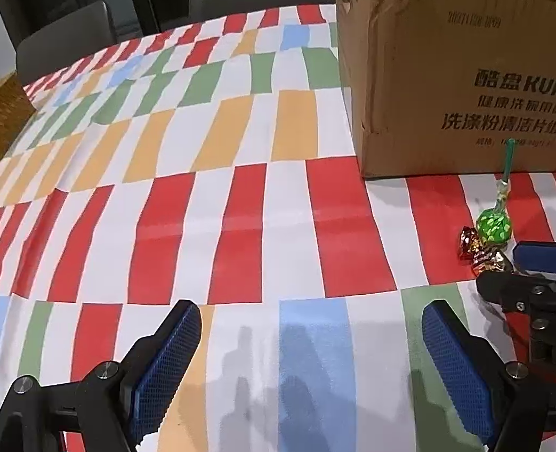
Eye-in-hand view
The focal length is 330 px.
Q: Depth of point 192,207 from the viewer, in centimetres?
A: 24.0
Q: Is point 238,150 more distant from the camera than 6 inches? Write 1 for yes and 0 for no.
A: 1
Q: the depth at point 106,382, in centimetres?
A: 7.2
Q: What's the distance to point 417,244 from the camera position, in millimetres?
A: 193
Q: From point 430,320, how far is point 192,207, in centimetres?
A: 18.5
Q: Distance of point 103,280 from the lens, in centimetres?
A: 21.3
